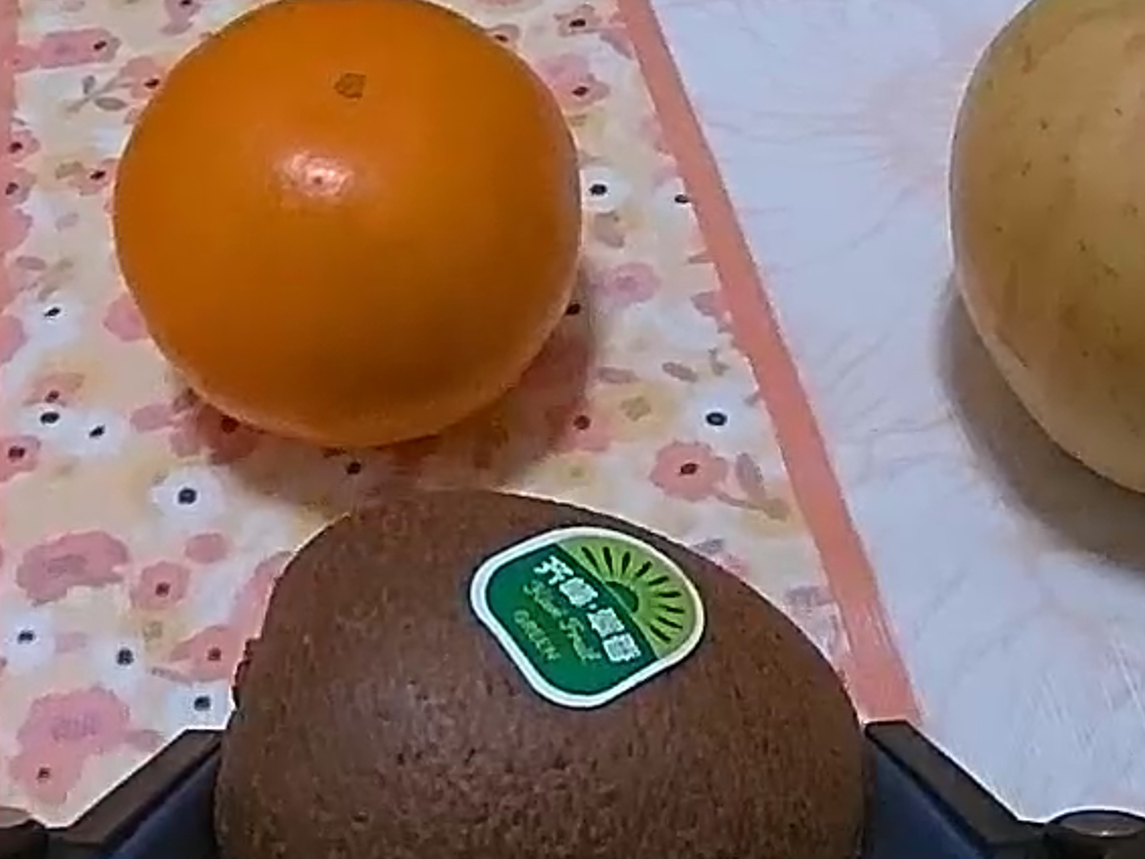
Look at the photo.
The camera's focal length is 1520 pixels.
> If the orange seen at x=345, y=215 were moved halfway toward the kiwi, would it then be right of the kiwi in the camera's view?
no
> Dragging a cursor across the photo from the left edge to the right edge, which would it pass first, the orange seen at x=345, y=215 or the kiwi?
the orange
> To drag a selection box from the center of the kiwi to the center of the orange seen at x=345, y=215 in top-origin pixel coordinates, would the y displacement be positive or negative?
negative
